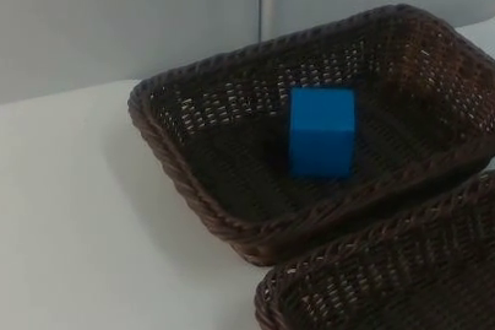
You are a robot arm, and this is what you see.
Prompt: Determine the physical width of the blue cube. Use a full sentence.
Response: In reality, the blue cube is 4.8 centimeters wide.

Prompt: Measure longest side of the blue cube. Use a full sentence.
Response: At full length, the blue cube measures close to 6.9 centimeters.

